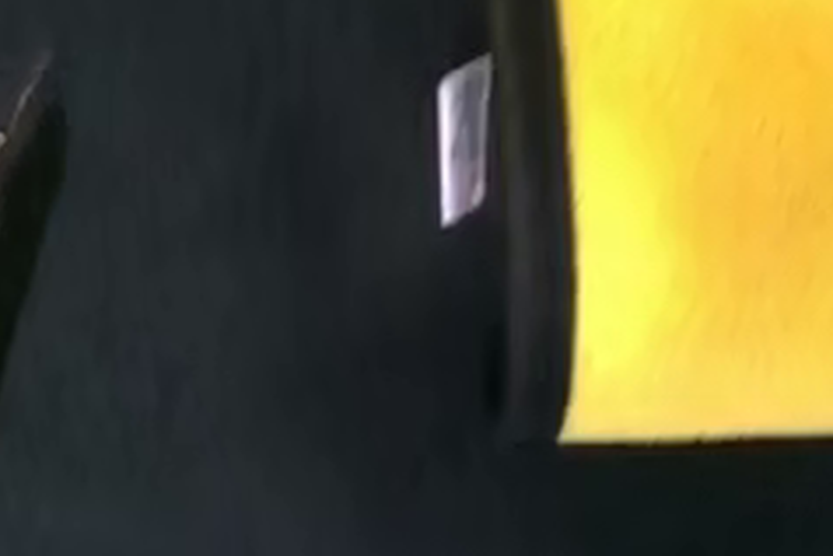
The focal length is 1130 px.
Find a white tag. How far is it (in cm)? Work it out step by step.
Position in the image: (460, 99)
Endpoints: (465, 64), (465, 215)
Size in the image = 215 - 64 = 151 px
Physical size ≈ 2.5 cm
Depth = focal length * physical size / size in the image = 1130 * 2.5 / 151 = 18.7 cm
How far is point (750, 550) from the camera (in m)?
0.206
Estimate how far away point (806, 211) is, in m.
0.164
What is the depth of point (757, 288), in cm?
16.5
